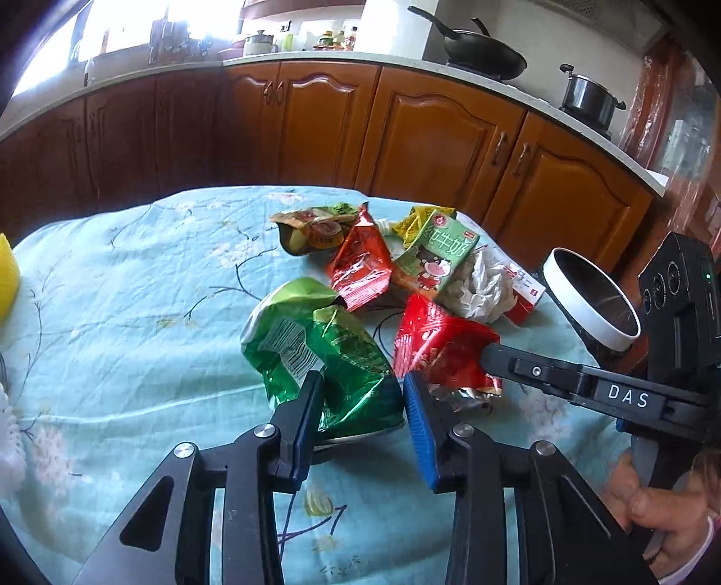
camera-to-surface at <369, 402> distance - 10.8 cm
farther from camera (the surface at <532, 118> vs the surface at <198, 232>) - The surface at <532, 118>
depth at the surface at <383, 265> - 20.1 cm
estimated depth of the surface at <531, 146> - 56.0 cm
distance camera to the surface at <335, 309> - 12.8 cm
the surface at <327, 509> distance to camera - 11.5 cm
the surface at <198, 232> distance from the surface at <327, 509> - 27.9 cm
